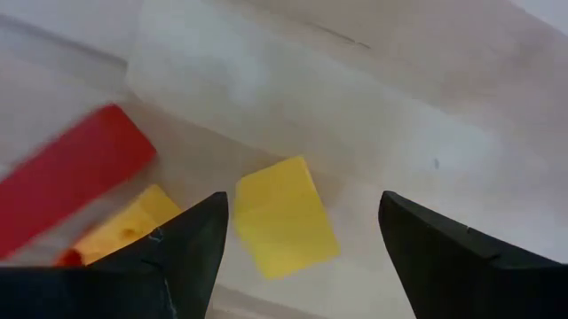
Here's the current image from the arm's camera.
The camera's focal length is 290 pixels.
1. Reading the picture as a north-up map, is the red bar at (99, 153) further south than the yellow block at (282, 224)?
no
2. If the two objects switched spots, which would shift left in the camera's view, the red bar at (99, 153) or the yellow block at (282, 224)?
the yellow block
3. Before grasping, the arm should get the red bar at (99, 153) into the image centre. Should the camera yaw left or right?
left
4. A curtain is raised over the photo from its bottom edge. Which of the yellow block at (282, 224) or the red bar at (99, 153) gets covered first?
the yellow block
